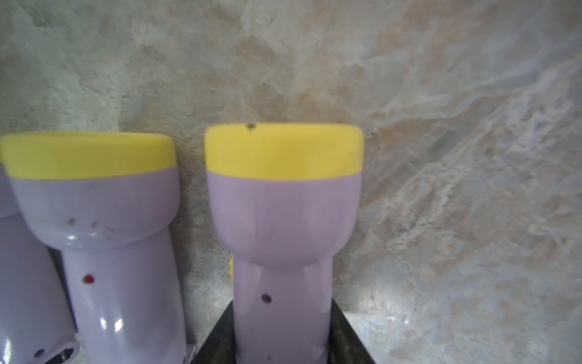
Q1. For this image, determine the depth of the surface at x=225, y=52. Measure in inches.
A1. 3.2 inches.

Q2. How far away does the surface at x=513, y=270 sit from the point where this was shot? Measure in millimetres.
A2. 80 millimetres.

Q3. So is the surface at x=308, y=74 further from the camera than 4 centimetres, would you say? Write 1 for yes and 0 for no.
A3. 1

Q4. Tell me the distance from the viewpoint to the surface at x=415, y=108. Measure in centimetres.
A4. 7.4 centimetres.

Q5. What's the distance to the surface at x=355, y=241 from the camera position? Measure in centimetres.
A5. 8.9 centimetres.

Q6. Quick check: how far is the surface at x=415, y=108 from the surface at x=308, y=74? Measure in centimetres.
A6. 4.1 centimetres.

